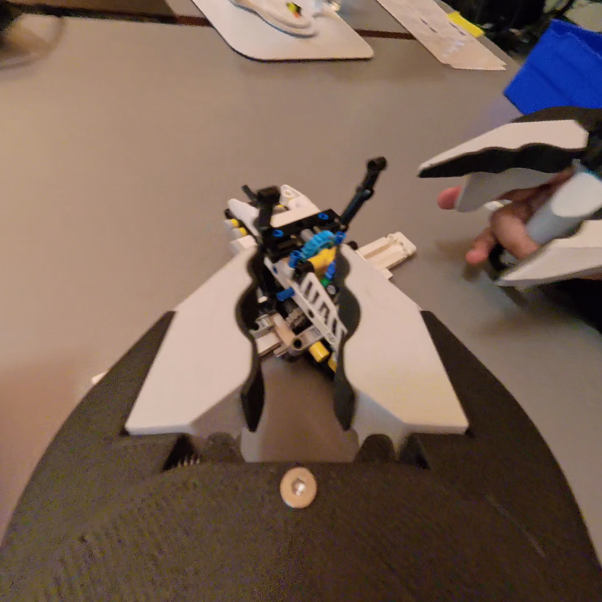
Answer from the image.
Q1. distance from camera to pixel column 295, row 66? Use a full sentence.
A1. From the lens, pixel column 295, row 66 is about 33.9 cm away.

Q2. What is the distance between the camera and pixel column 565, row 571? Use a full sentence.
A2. Looking through the camera, pixel column 565, row 571 is about 4.7 cm away.

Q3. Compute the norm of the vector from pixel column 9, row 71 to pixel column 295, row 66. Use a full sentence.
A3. The distance of pixel column 9, row 71 from pixel column 295, row 66 is about 26.5 cm.

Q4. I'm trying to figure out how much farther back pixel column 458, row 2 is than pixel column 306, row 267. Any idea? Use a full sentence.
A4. The additional distance from the camera to pixel column 458, row 2, beyond pixel column 306, row 267, is 162.2 cm.

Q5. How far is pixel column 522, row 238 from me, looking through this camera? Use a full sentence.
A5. Relative to the camera, pixel column 522, row 238 sits at a depth of 20.8 cm.

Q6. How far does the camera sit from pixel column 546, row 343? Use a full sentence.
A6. Measured from the camera, pixel column 546, row 343 is 26.2 cm away.

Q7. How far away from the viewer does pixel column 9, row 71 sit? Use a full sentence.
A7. Along the camera's viewing axis, pixel column 9, row 71 is 21.4 cm out.

